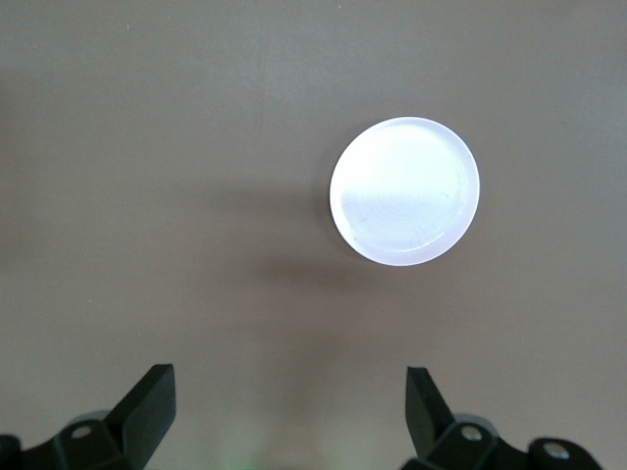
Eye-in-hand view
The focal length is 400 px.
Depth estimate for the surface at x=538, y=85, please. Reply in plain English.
Roughly 18 inches.
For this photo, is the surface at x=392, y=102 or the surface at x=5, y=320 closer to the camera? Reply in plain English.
Looks like the surface at x=392, y=102.
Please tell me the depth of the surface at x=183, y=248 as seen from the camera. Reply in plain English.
About 20 inches.
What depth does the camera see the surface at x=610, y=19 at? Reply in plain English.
It's about 18 inches away.
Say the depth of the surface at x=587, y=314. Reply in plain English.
22 inches or so.
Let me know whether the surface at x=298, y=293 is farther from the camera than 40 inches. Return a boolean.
false
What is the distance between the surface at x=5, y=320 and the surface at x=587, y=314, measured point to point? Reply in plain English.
It comes to 32 inches.
